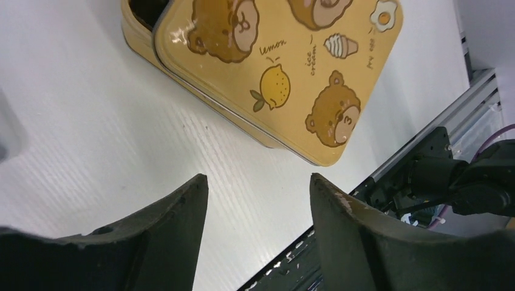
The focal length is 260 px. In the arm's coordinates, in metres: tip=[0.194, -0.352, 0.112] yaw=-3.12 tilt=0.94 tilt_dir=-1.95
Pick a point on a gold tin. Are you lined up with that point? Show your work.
Gold tin: pixel (279, 60)
Spot straight below the gripper: (205, 162)
Offset right in the picture: about 0.042 m
Offset up in the picture: about 0.083 m
Picture right, in the arm's axes = (cos(yaw), sin(yaw)) = (cos(-3.12), sin(-3.12)) = (-1.000, -0.022)
Picture up, in the arm's axes = (-sin(yaw), cos(yaw)) = (0.022, -1.000)
Move = offset right * picture right + offset up * picture up = 0.042 * (-1.000, -0.022) + 0.083 * (0.022, -1.000) = (-0.040, -0.084) m
Goal = tip + move = (0.194, -0.352) + (-0.040, -0.084) = (0.154, -0.436) m
Length of the move = sqrt((-0.040)^2 + (-0.084)^2) = 0.093 m
Lined up (within 0.02 m)? 0.093 >= 0.02, so no
